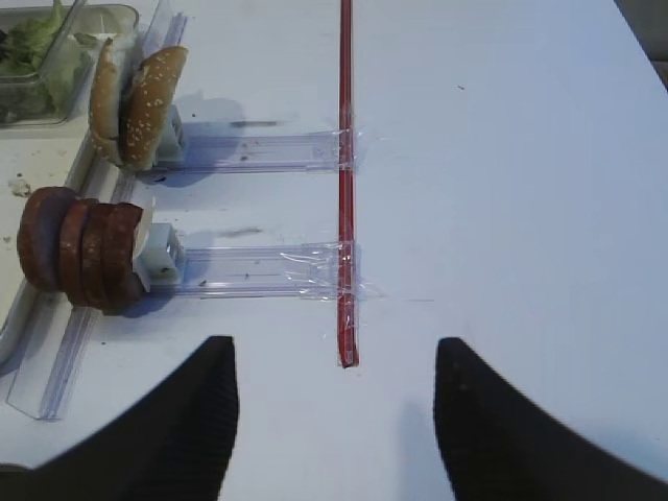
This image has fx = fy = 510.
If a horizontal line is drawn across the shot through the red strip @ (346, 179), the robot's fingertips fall below it.
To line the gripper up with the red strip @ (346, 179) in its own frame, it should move 9 millimeters to the right and 28 millimeters down.
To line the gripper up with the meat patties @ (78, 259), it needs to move 139 millimeters to the left.
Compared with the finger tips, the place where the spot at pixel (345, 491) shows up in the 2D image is lower.
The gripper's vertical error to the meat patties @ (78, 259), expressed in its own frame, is 41 millimeters down.
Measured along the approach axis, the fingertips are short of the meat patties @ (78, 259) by 157 millimeters.
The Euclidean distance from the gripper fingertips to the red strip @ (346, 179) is 275 millimeters.
